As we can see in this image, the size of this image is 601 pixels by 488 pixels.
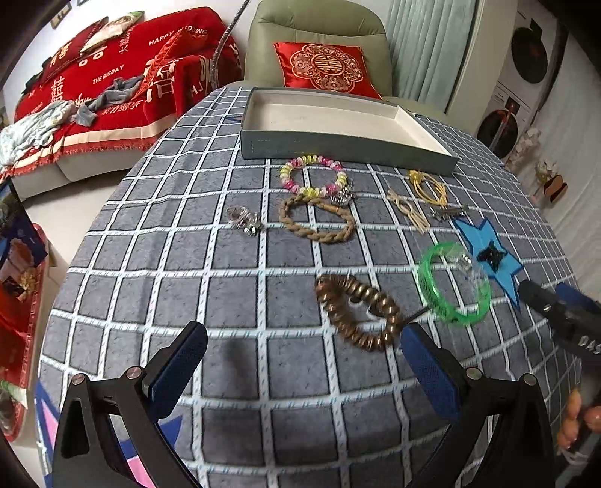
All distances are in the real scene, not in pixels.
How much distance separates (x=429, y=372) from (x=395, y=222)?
154mm

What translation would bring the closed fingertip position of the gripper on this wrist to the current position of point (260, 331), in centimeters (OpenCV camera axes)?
(-2.6, 1.0, 0.2)

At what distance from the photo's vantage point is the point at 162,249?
0.159 m

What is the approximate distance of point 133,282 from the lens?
14.0cm

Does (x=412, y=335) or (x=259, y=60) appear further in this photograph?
(x=259, y=60)

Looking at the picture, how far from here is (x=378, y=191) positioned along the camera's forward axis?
22.6 centimetres

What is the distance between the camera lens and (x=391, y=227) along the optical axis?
197mm

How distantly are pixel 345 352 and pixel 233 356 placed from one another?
6.7 cm

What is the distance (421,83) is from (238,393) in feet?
4.573

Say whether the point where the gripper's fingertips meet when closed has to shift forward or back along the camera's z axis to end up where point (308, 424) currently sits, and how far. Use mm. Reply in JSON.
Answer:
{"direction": "back", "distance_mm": 28}

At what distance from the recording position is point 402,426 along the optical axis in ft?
0.334

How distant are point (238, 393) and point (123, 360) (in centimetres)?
8.3

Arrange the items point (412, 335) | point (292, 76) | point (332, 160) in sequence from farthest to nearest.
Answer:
point (292, 76) → point (332, 160) → point (412, 335)

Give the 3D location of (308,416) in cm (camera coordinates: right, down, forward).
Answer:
(0.3, 8.7, 10.5)

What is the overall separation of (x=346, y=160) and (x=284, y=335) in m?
0.208

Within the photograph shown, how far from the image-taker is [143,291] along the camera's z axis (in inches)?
5.41

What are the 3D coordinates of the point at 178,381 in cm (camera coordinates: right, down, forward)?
(-5.0, 5.0, 7.4)

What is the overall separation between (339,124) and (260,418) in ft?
1.217

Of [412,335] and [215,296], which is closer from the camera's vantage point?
[412,335]

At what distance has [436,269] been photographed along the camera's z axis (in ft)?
0.575

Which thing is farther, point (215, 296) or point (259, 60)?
point (259, 60)

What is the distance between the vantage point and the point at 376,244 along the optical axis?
0.599ft

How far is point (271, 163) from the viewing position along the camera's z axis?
0.768 ft

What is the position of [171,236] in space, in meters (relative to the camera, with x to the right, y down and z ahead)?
(-0.107, -0.016, 0.168)

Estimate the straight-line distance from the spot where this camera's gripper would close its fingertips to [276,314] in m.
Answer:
0.019

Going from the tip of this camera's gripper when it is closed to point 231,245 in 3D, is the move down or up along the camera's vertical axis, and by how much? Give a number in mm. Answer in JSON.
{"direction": "up", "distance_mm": 43}

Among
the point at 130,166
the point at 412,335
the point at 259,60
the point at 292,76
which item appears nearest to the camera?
the point at 412,335
